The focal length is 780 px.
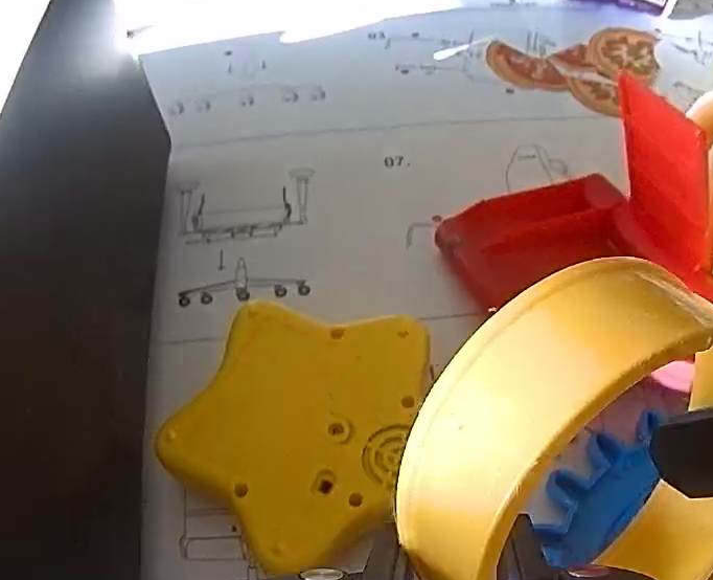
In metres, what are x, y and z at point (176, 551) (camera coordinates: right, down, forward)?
(-0.061, 0.085, 0.244)

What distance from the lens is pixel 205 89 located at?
385 mm

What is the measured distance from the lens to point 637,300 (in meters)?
0.12

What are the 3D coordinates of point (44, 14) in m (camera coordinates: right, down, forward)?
(-0.095, -0.083, 0.212)

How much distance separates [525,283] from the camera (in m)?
0.28

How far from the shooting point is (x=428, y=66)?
1.274ft

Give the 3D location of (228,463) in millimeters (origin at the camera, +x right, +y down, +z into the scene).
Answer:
(-40, 53, 235)

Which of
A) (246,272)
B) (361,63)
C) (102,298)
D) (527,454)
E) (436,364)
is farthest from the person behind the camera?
(361,63)

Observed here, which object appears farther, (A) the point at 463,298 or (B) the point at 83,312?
(A) the point at 463,298

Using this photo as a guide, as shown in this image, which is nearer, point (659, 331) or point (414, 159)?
point (659, 331)

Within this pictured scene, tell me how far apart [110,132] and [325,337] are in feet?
0.34

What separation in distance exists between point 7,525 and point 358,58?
0.989ft

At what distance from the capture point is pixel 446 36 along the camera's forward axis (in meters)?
0.41

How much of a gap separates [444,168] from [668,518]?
213 millimetres

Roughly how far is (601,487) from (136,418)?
0.16 metres

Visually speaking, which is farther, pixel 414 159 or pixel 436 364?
pixel 414 159

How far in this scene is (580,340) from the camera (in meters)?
0.11

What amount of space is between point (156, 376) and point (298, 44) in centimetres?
20.6

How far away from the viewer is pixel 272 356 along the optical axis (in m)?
0.26

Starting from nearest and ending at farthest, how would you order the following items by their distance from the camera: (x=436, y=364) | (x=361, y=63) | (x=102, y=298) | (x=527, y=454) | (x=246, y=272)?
1. (x=527, y=454)
2. (x=102, y=298)
3. (x=436, y=364)
4. (x=246, y=272)
5. (x=361, y=63)

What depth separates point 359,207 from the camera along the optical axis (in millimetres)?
331

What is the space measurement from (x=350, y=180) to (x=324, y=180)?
0.45 inches

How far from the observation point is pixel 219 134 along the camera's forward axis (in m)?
0.36
